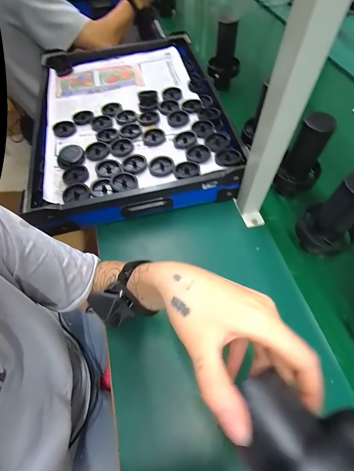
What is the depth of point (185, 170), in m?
0.478
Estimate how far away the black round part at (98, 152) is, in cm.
53.4
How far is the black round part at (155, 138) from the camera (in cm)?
55.0
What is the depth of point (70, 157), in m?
0.503
